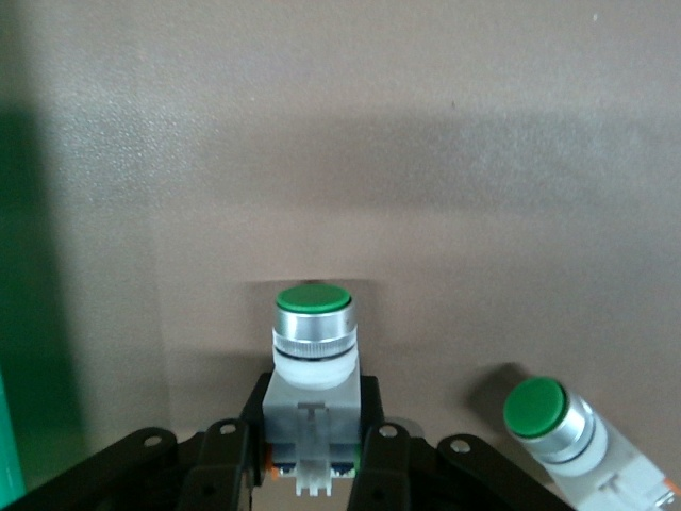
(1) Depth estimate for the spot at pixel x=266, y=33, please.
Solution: The depth is 128 mm.
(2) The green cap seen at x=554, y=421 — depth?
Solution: Approximately 143 mm.
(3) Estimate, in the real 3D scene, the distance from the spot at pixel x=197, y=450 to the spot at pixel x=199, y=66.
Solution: I'd say 116 mm.
